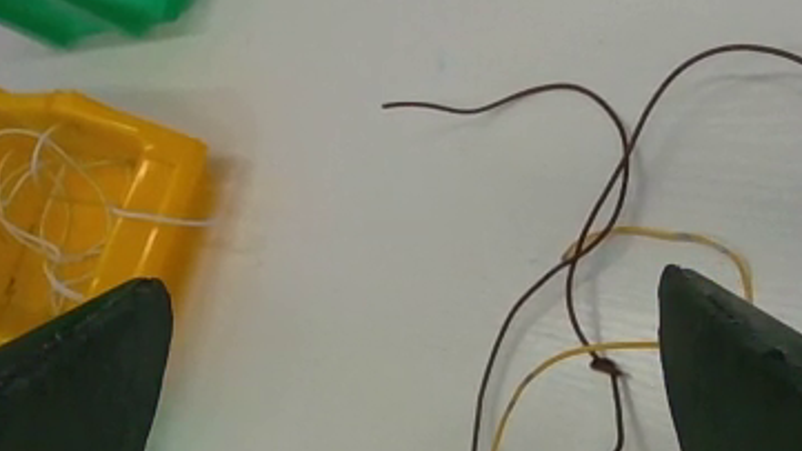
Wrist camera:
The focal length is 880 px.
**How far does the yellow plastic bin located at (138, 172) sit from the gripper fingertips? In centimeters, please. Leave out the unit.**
29.3

